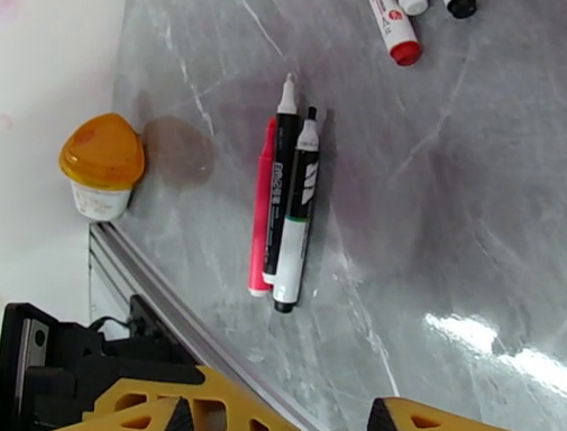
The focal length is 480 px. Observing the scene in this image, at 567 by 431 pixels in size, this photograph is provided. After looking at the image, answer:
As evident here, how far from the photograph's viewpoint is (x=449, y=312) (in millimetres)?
224

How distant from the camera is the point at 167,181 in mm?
472

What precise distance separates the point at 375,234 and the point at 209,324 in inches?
8.56

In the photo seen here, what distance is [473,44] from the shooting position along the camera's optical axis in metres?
0.202

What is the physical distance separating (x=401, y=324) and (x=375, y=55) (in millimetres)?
149

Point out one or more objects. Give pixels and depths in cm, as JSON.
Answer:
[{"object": "table", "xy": [547, 175], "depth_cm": 18.0}, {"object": "small cup", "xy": [102, 165], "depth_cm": 47.3}, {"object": "pink pen", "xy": [262, 211], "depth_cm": 32.0}]

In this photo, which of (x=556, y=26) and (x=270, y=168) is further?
(x=270, y=168)

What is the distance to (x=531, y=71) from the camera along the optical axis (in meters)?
0.180

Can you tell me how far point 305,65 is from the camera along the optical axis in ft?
0.977

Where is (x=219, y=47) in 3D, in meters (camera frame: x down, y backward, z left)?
(-0.139, -0.379, 0.053)

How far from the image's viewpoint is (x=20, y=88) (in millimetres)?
578

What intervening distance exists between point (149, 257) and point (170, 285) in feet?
0.197

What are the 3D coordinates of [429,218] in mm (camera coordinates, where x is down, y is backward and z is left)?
(2, -232, -73)

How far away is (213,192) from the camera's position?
15.65 inches

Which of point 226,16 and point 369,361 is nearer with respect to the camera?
point 369,361

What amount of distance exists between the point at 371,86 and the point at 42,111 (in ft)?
1.756

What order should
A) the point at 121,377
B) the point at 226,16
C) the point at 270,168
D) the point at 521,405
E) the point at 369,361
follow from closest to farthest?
the point at 121,377, the point at 521,405, the point at 369,361, the point at 270,168, the point at 226,16

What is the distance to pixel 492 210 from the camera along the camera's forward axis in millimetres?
204
